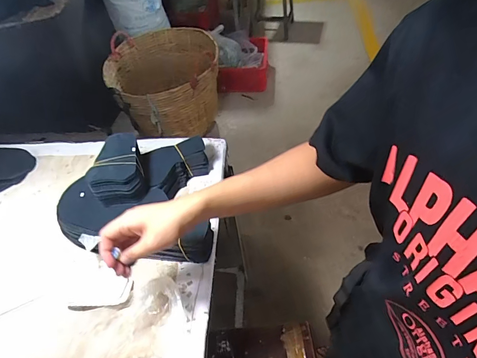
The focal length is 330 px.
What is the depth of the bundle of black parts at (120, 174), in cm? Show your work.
Edge pixels: (116, 133), (116, 204)
True span ≈ 14.1 cm
Span in pixels = 204 - 133 = 71 px
Depth = focal length × true span / span in pixels = 330 × 14.1 / 71 = 65.5 cm
